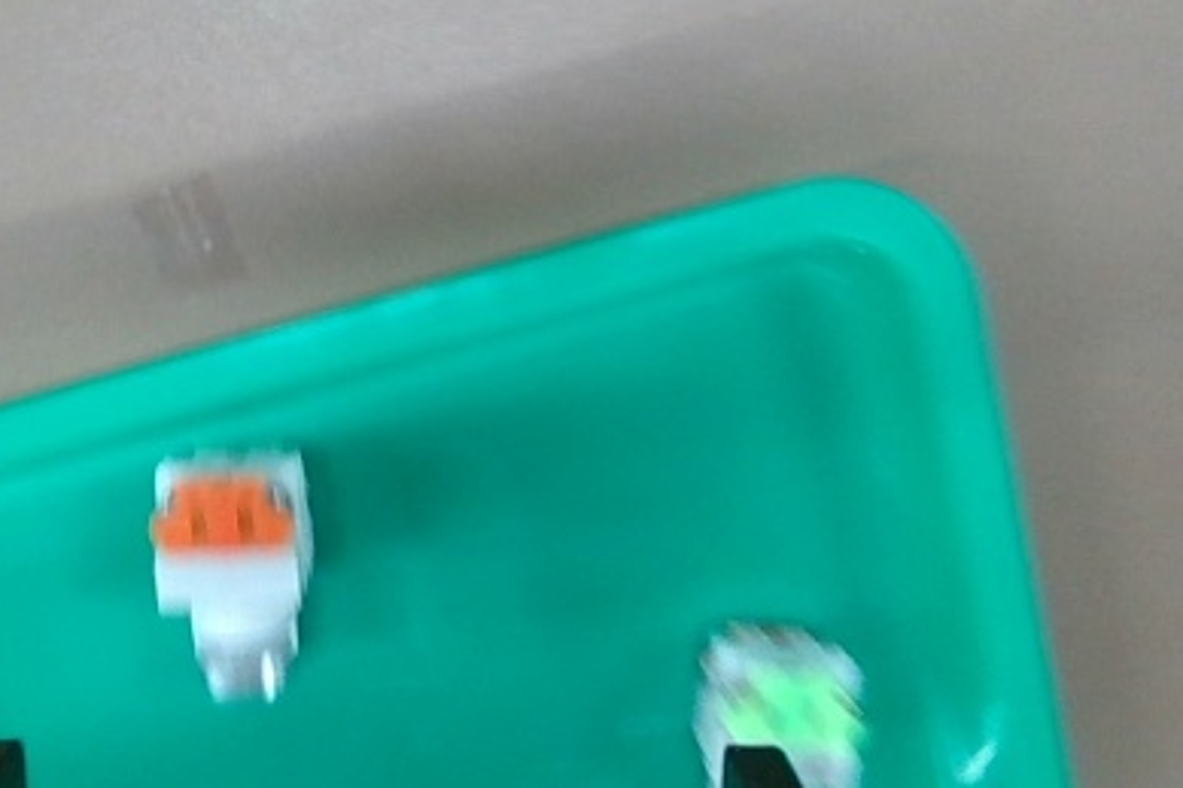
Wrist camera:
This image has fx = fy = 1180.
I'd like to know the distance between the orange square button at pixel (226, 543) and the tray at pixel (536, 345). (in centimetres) 9.5cm.
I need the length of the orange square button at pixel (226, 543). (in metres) 0.064m.
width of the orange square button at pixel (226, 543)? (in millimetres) 38mm.
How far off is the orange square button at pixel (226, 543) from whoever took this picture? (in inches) 11.6in.
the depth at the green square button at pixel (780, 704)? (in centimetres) 30.9cm.
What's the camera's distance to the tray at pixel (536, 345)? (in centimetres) 31.5cm.
